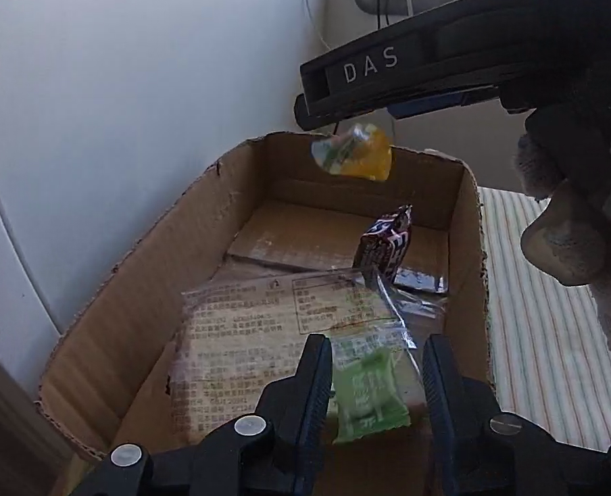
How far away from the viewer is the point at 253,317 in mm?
193

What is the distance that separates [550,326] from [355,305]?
0.14m

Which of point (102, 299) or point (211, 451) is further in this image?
point (102, 299)

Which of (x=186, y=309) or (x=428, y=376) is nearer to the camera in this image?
(x=428, y=376)

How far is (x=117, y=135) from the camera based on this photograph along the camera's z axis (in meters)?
0.21

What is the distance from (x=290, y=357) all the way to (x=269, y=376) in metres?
0.01

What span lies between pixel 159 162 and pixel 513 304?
254 millimetres

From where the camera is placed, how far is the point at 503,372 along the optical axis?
0.21 metres

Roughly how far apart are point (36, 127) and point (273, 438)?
15.9cm

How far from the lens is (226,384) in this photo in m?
0.17

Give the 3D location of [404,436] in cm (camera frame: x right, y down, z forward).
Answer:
(4.5, 9.1, 18.2)

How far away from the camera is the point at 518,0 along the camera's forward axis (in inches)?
3.05

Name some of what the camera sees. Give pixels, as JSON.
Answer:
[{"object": "green candy packet", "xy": [368, 389]}, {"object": "cardboard box", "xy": [470, 224]}]

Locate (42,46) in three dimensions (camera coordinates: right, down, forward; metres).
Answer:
(-0.118, -0.083, 0.138)

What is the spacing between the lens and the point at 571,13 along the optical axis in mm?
70

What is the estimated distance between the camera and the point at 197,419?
157 millimetres

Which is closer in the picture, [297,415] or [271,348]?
[297,415]

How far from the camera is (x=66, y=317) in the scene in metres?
0.19
